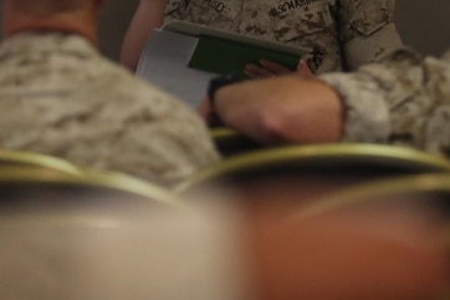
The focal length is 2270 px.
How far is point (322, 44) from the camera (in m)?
5.109
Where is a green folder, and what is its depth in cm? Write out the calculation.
Pixel: (233, 49)
Edge pixels: (165, 29), (301, 59)
Apparent size = sqrt((301 - 165)^2 + (59 - 29)^2) = 139 px
Actual size ≈ 25.2 cm
Depth = focal length * actual size / apparent size = 2270 * 25.2 / 139 = 411.5 cm
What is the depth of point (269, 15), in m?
5.115
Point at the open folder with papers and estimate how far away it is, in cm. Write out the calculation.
Pixel: (204, 57)
Edge pixels: (137, 64), (306, 49)
Apparent size = sqrt((306 - 137)^2 + (64 - 49)^2) = 170 px
Actual size ≈ 31.1 cm
Depth = focal length * actual size / apparent size = 2270 * 31.1 / 170 = 415.3 cm
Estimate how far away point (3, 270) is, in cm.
176.1
